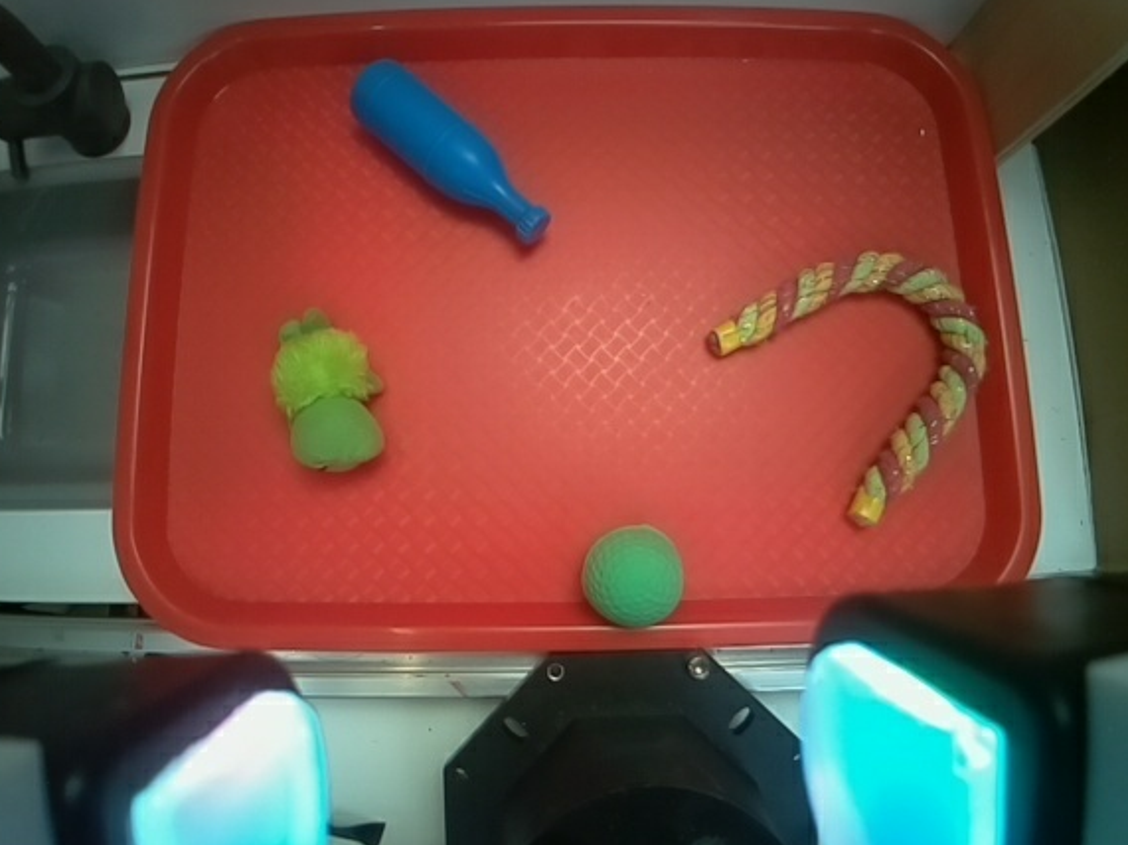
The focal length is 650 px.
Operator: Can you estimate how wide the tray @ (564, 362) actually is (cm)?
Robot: 39.7cm
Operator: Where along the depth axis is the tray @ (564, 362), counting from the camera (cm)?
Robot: 29.0cm
